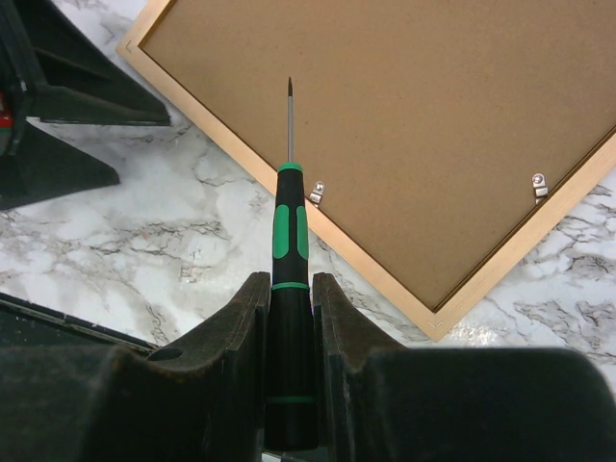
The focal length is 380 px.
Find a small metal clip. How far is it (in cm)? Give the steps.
Pixel: (542, 192)
Opposite edges: (538, 173), (542, 199)
Span in pixels = sqrt((542 - 538)**2 + (199 - 173)**2) = 26 px
True span ~ 1.8 cm
Distance = focal length * true span / span in pixels = 380 * 1.8 / 26 = 26.3 cm
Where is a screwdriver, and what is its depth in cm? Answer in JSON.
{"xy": [292, 428], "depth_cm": 9.9}
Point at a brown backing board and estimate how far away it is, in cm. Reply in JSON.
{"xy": [414, 197], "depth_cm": 27.0}
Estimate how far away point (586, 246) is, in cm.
26.2
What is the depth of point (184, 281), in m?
0.318
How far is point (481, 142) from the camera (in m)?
0.260
